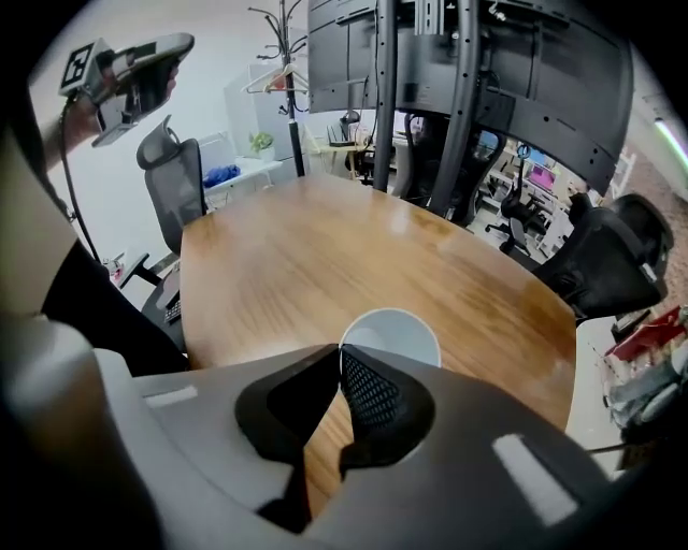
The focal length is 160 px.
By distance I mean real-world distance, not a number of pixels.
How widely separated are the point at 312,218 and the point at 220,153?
2.698ft

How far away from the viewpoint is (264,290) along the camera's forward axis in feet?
0.785

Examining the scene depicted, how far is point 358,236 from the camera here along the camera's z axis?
1.052ft

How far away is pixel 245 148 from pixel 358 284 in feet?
5.457

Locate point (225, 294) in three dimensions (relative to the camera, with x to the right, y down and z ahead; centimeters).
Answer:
(-19.6, 4.1, 23.3)

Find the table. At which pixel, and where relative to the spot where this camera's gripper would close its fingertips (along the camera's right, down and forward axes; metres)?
[321, 258], offset (-0.032, -0.074, 0.177)

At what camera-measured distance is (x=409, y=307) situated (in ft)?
0.703

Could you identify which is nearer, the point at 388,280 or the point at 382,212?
the point at 388,280

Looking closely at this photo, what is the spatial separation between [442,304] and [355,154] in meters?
2.023

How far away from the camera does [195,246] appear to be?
327 mm

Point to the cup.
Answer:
[392, 331]

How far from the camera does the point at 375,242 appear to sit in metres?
0.309

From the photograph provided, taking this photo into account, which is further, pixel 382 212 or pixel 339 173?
pixel 339 173

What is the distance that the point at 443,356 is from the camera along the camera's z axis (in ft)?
0.546

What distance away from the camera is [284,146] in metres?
1.117

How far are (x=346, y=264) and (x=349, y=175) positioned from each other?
2.112 metres

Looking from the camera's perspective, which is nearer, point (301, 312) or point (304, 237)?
point (301, 312)

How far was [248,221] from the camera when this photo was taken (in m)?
0.380

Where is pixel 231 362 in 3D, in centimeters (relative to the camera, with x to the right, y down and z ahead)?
(-14.2, 11.7, 16.5)
